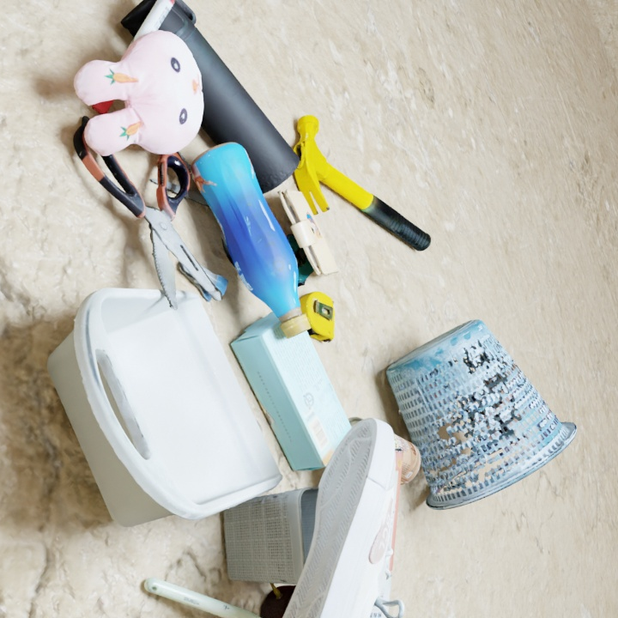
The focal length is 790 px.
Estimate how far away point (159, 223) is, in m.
0.778
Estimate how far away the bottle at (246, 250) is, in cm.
85.5
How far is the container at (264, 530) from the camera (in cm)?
79.4
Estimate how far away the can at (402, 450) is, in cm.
99.4
